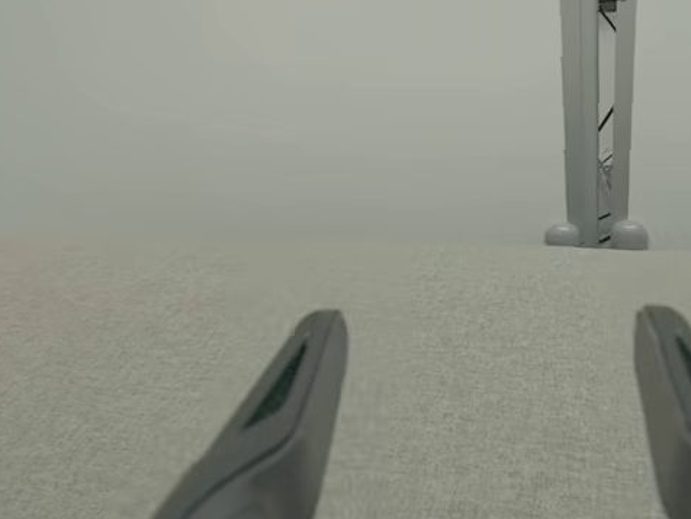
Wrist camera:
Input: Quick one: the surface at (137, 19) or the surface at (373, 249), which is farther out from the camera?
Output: That's the surface at (137, 19).
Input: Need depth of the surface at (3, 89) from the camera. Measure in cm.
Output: Depth: 93.3 centimeters.
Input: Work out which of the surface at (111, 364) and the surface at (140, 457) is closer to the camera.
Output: The surface at (140, 457), it seems.
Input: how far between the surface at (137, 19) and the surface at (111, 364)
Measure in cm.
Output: 51.8 centimeters or so.
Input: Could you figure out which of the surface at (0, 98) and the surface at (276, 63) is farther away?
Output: The surface at (0, 98) sits farther back.
